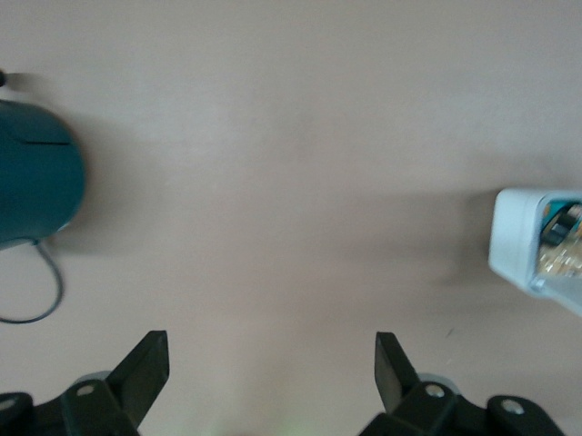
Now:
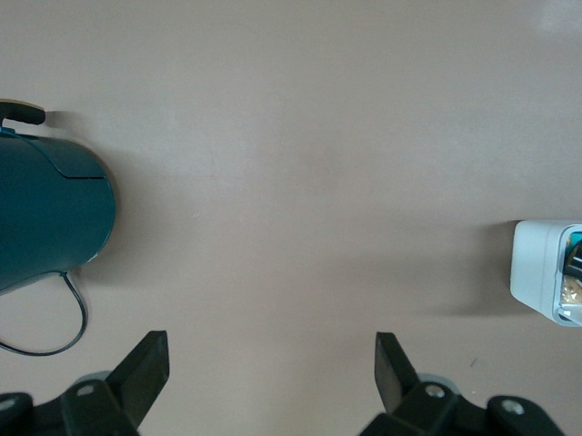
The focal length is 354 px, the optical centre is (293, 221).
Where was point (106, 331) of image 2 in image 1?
[83, 300]
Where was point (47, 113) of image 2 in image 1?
[9, 76]
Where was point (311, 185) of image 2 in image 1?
[286, 152]
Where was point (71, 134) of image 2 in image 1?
[35, 98]
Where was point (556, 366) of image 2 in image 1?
[531, 336]
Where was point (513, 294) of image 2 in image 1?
[490, 266]
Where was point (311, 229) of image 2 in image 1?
[286, 197]
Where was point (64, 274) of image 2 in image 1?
[36, 243]
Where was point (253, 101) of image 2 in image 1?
[224, 62]
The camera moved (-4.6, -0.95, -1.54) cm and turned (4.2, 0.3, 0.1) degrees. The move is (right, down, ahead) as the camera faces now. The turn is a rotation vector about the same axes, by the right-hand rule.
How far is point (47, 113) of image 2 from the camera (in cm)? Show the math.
Match in image 1: (9, 76)
Lens distortion: small
With the camera's turn undone = (9, 76) rotated by (-4.2, -0.3, -0.1) degrees = (13, 105)
Disparity in x = 13 − 47 = -34 px
Pixels from centre = 13 − 293 = -280 px
Depth = (focal length × move right − pixels from centre × move ahead) ÷ disparity = (354 × (-4.6) − (-280) × (-1.54)) ÷ (-34) = (-1628.4 − 431.2) ÷ (-34) = -2059.6 ÷ (-34) = 60.6 cm
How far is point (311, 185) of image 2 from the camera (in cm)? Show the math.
Match in image 1: (286, 152)
Lens distortion: small
With the camera's turn undone = (286, 152) rotated by (-4.2, -0.3, -0.1) degrees = (284, 179)
Disparity in x = 284 − 311 = -27 px
Pixels from centre = 284 − 293 = -9 px
Depth = (focal length × move right − pixels from centre × move ahead) ÷ disparity = (354 × (-4.6) − (-9) × (-1.54)) ÷ (-27) = (-1628.4 − 13.86) ÷ (-27) = -1642.26 ÷ (-27) = 60.8 cm
